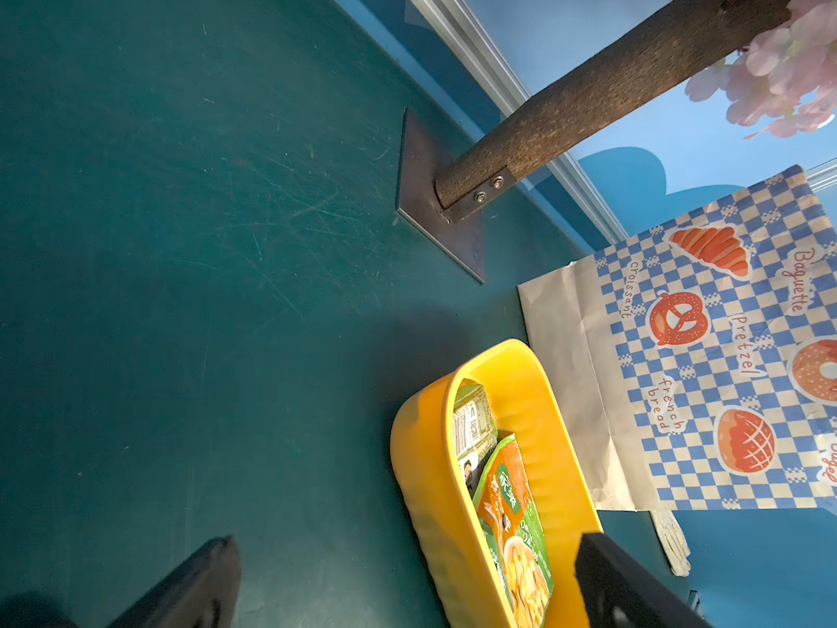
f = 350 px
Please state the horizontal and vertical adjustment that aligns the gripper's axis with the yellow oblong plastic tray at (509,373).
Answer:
right by 8.4 centimeters, down by 7.6 centimeters
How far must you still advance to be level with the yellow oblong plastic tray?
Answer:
19.3 centimeters
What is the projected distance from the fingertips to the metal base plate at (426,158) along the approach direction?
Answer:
33.8 centimeters
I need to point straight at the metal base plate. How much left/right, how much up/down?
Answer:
right by 1.5 centimeters, up by 7.7 centimeters
